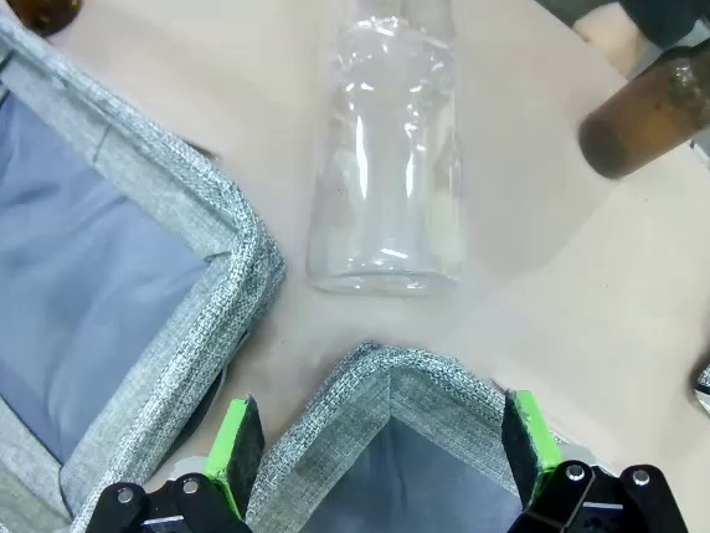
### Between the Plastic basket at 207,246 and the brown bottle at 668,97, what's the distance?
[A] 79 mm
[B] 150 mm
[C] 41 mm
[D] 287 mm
[D] 287 mm

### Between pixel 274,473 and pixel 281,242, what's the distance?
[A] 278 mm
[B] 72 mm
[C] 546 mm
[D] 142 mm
[D] 142 mm

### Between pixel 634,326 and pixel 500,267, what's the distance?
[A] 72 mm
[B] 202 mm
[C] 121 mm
[C] 121 mm

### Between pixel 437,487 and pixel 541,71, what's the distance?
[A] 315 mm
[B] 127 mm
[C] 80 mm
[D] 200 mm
[A] 315 mm

